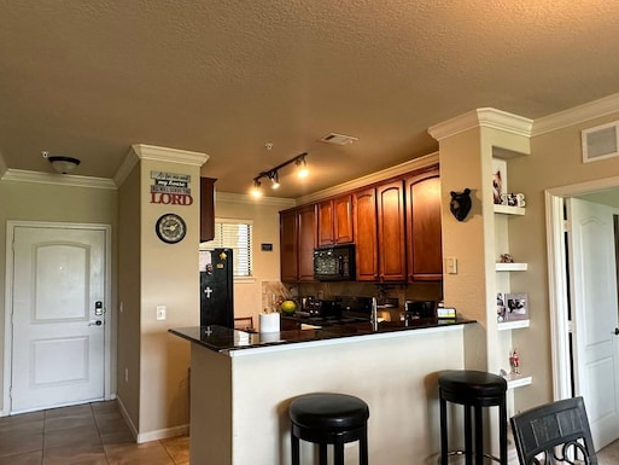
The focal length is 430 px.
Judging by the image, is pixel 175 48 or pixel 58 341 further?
pixel 58 341

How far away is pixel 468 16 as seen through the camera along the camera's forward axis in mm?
1985

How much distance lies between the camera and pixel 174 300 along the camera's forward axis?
12.5ft

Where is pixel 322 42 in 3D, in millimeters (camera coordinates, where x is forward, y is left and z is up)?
(2149, -64, 926)

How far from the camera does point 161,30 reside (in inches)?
79.2

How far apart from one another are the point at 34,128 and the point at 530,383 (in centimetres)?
418

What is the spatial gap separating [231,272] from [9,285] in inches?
89.9

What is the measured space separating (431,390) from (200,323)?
2538 mm

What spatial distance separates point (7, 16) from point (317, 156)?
260 cm

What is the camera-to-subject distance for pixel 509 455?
305cm

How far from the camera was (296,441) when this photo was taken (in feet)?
7.06

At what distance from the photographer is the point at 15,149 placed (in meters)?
3.68

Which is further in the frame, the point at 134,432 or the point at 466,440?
the point at 134,432

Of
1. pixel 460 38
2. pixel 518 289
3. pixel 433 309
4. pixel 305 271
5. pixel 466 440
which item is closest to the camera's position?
pixel 460 38

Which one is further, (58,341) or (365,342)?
(58,341)

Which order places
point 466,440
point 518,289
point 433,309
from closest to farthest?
point 466,440 → point 518,289 → point 433,309

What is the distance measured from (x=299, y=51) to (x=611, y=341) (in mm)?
3391

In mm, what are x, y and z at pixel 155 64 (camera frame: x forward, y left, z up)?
(2314, 825, 892)

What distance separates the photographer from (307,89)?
8.75 feet

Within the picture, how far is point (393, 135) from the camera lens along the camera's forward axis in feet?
11.6

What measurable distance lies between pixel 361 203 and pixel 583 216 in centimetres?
211

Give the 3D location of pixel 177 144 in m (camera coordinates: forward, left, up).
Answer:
(3.64, 1.11, 0.74)

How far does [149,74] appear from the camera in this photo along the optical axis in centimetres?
242
